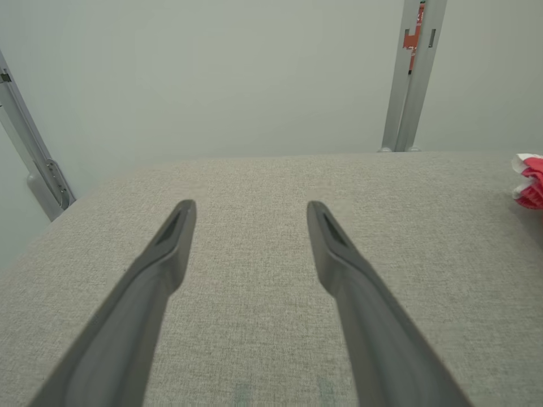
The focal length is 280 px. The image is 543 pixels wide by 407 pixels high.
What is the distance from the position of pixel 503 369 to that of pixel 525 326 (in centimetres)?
3.8

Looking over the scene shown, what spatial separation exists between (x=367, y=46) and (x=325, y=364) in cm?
62.7

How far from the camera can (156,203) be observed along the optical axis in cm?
33.2

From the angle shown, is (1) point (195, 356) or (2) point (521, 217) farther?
(2) point (521, 217)

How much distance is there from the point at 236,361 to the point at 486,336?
15.9cm

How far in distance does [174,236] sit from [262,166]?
1.056 ft

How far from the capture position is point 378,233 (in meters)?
0.262

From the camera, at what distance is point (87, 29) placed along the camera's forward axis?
576mm

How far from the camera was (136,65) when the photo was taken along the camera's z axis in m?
0.623

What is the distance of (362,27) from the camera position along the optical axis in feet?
1.886

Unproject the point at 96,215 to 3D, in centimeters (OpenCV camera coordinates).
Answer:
(-21.9, 1.6, 32.6)

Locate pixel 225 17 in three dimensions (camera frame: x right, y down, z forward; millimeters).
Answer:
(-96, -397, 567)

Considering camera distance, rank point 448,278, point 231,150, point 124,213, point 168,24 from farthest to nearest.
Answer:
point 231,150 → point 168,24 → point 124,213 → point 448,278

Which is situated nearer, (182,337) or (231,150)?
(182,337)

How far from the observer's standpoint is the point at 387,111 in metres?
0.673

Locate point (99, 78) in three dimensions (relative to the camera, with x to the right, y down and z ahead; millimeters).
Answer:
(-431, -315, 642)

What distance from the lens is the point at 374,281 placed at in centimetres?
7.8

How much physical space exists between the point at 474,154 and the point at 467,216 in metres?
0.183

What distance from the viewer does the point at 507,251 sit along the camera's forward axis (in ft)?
0.782

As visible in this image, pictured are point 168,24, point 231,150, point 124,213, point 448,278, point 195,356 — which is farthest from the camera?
point 231,150

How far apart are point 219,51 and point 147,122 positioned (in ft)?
0.880

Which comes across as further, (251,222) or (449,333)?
(251,222)

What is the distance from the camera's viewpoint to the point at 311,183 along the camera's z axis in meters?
0.341
